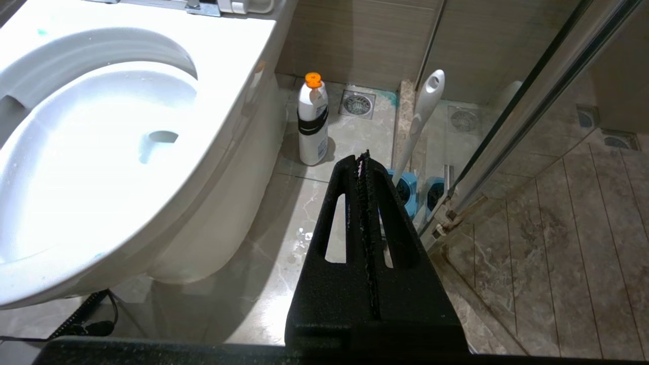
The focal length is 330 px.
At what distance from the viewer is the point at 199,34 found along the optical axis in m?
0.499

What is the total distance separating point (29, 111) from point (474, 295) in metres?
0.859

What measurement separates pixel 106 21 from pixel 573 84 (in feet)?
2.035

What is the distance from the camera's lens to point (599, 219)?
0.792 meters

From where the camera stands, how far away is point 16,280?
30.4 centimetres

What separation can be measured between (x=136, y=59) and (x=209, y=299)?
48.2 cm

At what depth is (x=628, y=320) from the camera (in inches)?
25.75

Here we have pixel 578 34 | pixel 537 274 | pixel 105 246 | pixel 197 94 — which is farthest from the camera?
pixel 537 274

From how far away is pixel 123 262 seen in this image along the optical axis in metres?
0.361

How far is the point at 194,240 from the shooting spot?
0.578 metres

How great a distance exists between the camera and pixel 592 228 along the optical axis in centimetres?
77.8

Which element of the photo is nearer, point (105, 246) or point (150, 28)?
point (105, 246)

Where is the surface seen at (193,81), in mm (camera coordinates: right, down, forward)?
(-217, -163, 544)

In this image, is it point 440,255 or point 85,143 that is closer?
point 85,143

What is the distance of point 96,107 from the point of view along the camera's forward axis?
56.0 centimetres

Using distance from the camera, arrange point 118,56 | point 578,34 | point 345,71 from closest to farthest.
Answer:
point 578,34, point 118,56, point 345,71

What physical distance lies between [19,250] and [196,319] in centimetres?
34.6

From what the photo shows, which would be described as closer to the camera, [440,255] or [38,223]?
[38,223]

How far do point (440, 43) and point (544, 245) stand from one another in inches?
21.07

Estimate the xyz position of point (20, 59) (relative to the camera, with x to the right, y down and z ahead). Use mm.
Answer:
(-435, -171, 468)

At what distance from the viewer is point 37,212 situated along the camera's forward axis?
457 mm

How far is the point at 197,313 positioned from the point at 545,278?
748 mm

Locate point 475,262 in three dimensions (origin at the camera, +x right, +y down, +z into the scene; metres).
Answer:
(0.334, 0.183, 0.712)
